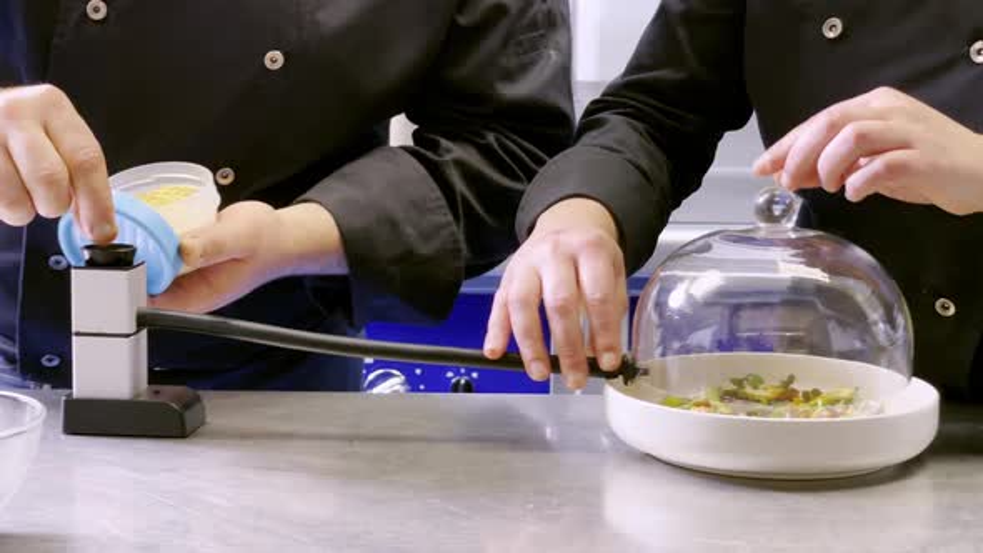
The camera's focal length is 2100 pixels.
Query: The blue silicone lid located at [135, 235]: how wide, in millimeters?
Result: 101 mm
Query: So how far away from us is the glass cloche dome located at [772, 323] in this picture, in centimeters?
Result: 175.6 cm
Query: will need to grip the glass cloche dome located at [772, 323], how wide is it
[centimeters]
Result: 22.7 cm
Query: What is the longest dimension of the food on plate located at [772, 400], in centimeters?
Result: 16.1 cm
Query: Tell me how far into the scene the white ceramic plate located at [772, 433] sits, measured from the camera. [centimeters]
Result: 153.8 cm
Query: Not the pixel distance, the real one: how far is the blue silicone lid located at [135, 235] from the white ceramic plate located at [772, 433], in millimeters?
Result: 539 mm
